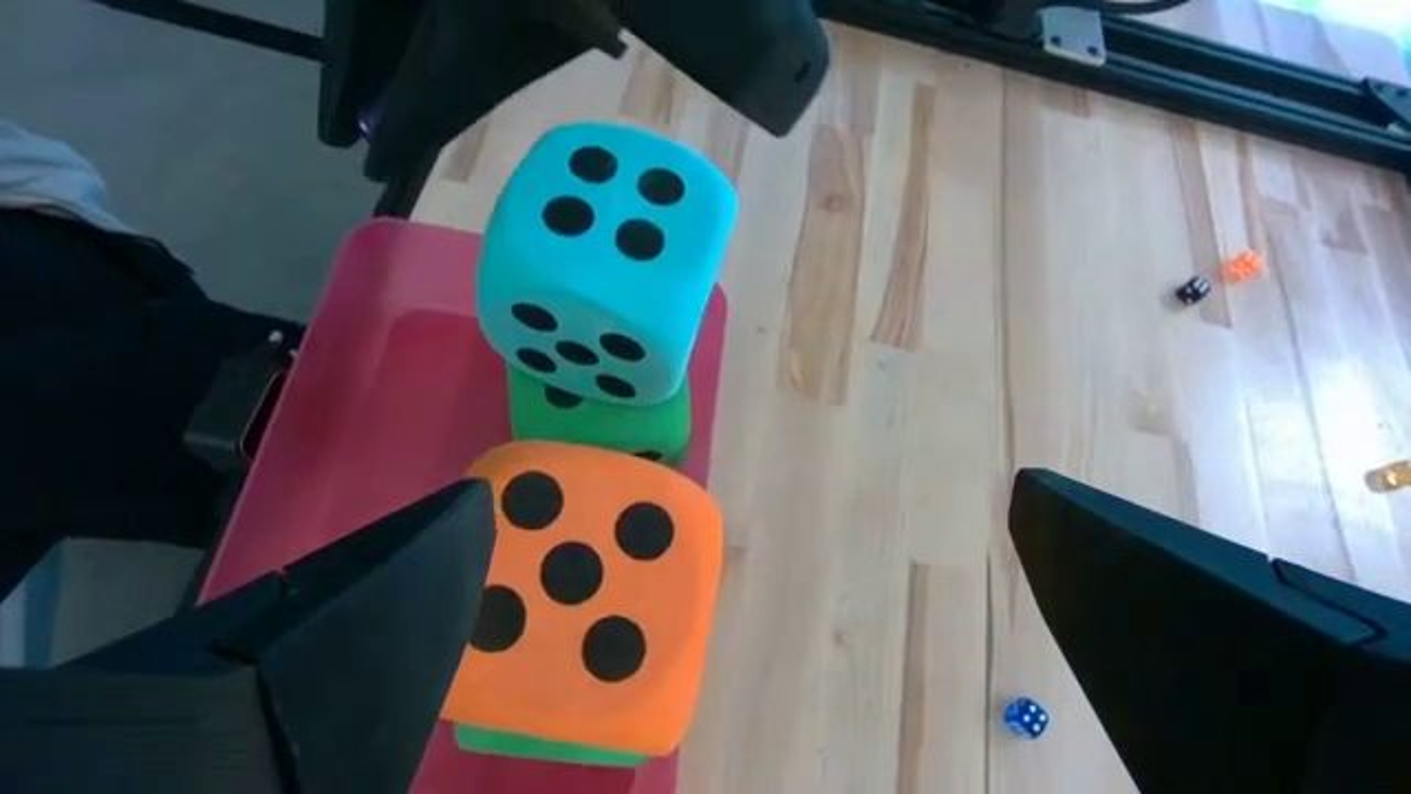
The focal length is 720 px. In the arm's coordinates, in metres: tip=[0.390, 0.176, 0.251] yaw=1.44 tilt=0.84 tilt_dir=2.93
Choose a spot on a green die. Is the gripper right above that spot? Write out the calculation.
Green die: at (644, 431)
Going straight down, the gripper lands at: (707, 627)
Offset right in the picture ≈ -0.019 m
Offset up in the picture ≈ 0.093 m
Picture right, in the arm's axes = (cos(yaw), sin(yaw)) = (cos(1.44), sin(1.44)) = (0.130, 0.991)
Picture up, in the arm's axes = (-sin(yaw), cos(yaw)) = (-0.991, 0.130)
Move = offset right * picture right + offset up * picture up = -0.019 * (0.130, 0.991) + 0.093 * (-0.991, 0.130) = (-0.095, -0.007) m
New position = tip + move = (0.390, 0.176) + (-0.095, -0.007) = (0.295, 0.169) m
Distance to move = sqrt((-0.095)^2 + (-0.007)^2) = 0.095 m
Lined up (within 0.02 m)? 0.095 >= 0.02, so no
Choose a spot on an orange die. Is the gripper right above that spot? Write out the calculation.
Orange die: at (585, 653)
Going straight down, the gripper lands at: (707, 627)
Offset right in the picture ≈ -0.032 m
Offset up in the picture ≈ -0.007 m
Picture right, in the arm's axes = (cos(yaw), sin(yaw)) = (cos(1.44), sin(1.44)) = (0.130, 0.991)
Picture up, in the arm's axes = (-sin(yaw), cos(yaw)) = (-0.991, 0.130)
Move = offset right * picture right + offset up * picture up = -0.032 * (0.130, 0.991) + (-0.007) * (-0.991, 0.130) = (0.003, -0.033) m
New position = tip + move = (0.390, 0.176) + (0.003, -0.033) = (0.393, 0.143) m
Distance to move = sqrt(0.003^2 + (-0.033)^2) = 0.033 m
Lined up (within 0.02 m)? 0.033 >= 0.02, so no
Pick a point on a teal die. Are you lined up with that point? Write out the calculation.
Teal die: at (609, 228)
Going straight down, the gripper lands at: (707, 627)
Offset right in the picture ≈ -0.034 m
Offset up in the picture ≈ 0.129 m
Picture right, in the arm's axes = (cos(yaw), sin(yaw)) = (cos(1.44), sin(1.44)) = (0.130, 0.991)
Picture up, in the arm's axes = (-sin(yaw), cos(yaw)) = (-0.991, 0.130)
Move = offset right * picture right + offset up * picture up = -0.034 * (0.130, 0.991) + 0.129 * (-0.991, 0.130) = (-0.132, -0.017) m
New position = tip + move = (0.390, 0.176) + (-0.132, -0.017) = (0.258, 0.159) m
Distance to move = sqrt((-0.132)^2 + (-0.017)^2) = 0.133 m
Lined up (within 0.02 m)? 0.133 >= 0.02, so no
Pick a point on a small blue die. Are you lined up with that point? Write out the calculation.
Small blue die: at (1026, 717)
Going straight down, the gripper lands at: (707, 627)
Offset right in the picture ≈ 0.171 m
Offset up in the picture ≈ -0.015 m
Picture right, in the arm's axes = (cos(yaw), sin(yaw)) = (cos(1.44), sin(1.44)) = (0.130, 0.991)
Picture up, in the arm's axes = (-sin(yaw), cos(yaw)) = (-0.991, 0.130)
Move = offset right * picture right + offset up * picture up = 0.171 * (0.130, 0.991) + (-0.015) * (-0.991, 0.130) = (0.037, 0.168) m
New position = tip + move = (0.390, 0.176) + (0.037, 0.168) = (0.427, 0.344) m
Distance to move = sqrt(0.037^2 + 0.168^2) = 0.172 m
Lined up (within 0.02 m)? 0.172 >= 0.02, so no
